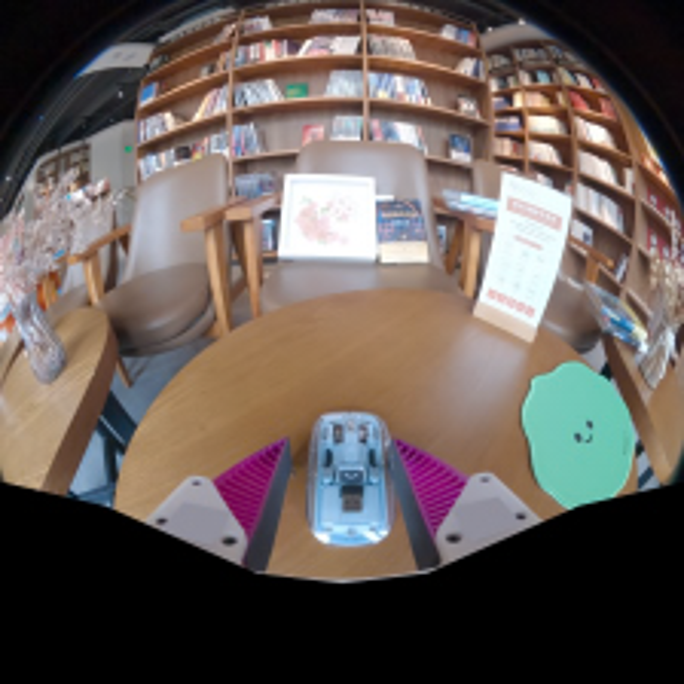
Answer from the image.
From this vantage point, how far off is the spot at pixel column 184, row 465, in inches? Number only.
7.0
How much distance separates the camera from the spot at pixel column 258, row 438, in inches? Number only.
8.2
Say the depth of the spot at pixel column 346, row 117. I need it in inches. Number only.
48.3
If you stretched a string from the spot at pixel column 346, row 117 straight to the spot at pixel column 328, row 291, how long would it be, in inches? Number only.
56.1
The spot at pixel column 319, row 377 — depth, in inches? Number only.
10.5
